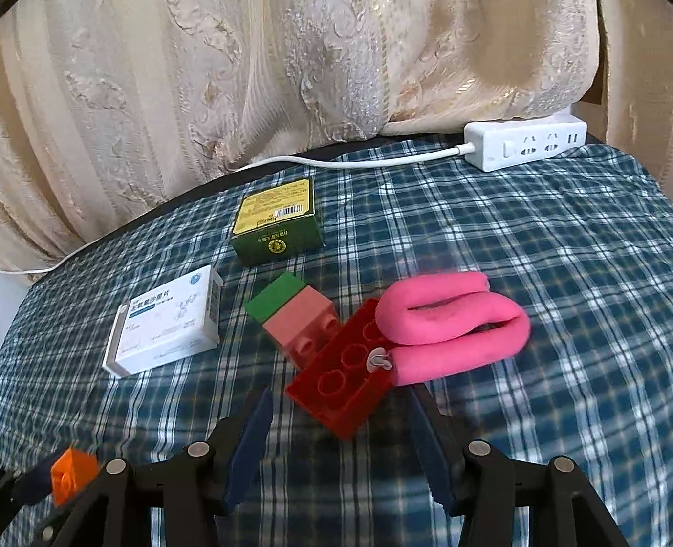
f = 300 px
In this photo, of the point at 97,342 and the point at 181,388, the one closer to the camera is the point at 181,388.
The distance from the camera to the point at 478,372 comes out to 13 centimetres.
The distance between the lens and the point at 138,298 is 21 centimetres.
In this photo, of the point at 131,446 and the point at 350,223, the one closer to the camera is the point at 131,446.
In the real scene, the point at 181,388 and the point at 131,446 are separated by 6 centimetres, point to point.
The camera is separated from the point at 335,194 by 28 centimetres.
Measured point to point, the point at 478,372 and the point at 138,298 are 25 centimetres apart.
